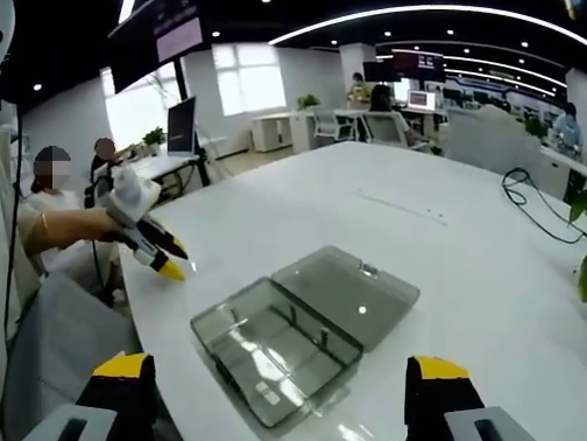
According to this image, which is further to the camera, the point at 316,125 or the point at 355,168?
the point at 316,125

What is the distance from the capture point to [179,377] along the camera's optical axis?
0.226 meters

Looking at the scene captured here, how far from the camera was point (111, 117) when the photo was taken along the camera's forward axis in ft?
10.709

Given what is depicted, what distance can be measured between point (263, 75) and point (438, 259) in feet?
18.138

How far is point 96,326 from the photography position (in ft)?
0.768

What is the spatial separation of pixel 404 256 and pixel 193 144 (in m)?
0.805

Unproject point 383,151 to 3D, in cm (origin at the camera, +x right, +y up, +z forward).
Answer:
(41.2, 32.5, 104.9)

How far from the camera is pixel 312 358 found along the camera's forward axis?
241mm

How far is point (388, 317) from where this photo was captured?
248 millimetres

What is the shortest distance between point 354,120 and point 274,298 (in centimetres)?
359.5

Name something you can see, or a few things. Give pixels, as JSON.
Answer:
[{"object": "open smoky-clear plastic box", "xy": [270, 345]}]

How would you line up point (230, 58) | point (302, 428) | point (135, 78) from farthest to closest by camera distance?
point (230, 58)
point (135, 78)
point (302, 428)

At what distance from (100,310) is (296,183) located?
2.042 ft

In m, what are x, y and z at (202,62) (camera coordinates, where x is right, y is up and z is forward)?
(-1.746, 3.228, 3.957)

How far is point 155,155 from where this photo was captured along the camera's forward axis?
8.234ft

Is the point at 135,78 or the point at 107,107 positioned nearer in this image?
the point at 135,78

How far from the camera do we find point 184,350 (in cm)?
26.3

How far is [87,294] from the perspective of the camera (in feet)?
0.846
